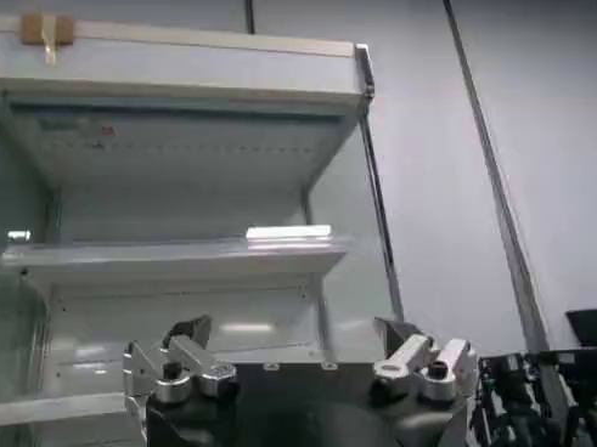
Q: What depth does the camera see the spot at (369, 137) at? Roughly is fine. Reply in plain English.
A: 1.1 meters or so.
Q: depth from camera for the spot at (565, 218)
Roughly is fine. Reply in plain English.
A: Somewhere near 2.2 meters.
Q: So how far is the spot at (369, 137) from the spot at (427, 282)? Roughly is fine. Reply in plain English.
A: Roughly 0.9 meters.
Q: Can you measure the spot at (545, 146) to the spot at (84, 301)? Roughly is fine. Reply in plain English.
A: It comes to 2.4 meters.
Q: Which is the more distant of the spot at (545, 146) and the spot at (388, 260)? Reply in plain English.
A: The spot at (545, 146) is the farther one.
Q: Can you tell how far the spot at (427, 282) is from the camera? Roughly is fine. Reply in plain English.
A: Maybe 1.8 meters.
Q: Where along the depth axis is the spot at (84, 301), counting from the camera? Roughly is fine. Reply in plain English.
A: About 1.2 meters.
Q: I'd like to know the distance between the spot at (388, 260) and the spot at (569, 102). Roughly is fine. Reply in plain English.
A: Approximately 2.1 meters.
